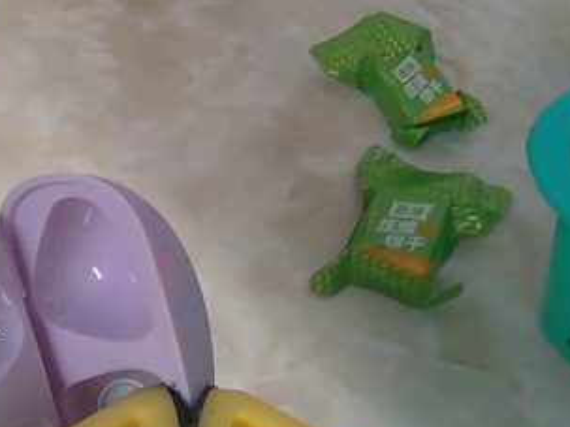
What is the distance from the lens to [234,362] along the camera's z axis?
11.69 inches

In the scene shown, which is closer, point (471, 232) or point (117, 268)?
point (117, 268)

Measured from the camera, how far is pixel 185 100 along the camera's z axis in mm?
375

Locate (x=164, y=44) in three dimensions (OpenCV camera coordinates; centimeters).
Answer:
(-6.6, -9.3, 39.8)

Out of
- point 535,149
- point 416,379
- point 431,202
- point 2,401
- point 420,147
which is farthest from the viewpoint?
point 420,147

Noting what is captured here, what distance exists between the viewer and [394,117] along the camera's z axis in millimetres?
376

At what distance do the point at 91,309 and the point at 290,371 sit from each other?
0.22m

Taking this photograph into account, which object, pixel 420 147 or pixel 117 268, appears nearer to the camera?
pixel 117 268

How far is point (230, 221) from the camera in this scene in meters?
0.34

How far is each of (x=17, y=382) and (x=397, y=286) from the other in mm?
244

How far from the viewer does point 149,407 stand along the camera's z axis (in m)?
0.09

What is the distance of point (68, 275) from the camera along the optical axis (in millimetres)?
88

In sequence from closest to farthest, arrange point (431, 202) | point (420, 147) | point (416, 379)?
point (416, 379)
point (431, 202)
point (420, 147)

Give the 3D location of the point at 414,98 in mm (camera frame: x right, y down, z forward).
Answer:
(63, -57, 371)

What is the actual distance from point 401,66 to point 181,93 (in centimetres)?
11.3

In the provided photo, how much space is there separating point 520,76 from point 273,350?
21.9 cm

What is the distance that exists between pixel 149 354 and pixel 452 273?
264 mm

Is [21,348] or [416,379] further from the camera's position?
[416,379]

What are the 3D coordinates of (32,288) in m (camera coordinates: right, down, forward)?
(-0.030, 0.009, 0.086)

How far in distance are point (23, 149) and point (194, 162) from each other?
8.3 centimetres

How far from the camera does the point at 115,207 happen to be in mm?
83

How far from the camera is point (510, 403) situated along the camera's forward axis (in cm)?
30.5

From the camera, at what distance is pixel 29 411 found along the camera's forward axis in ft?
0.28
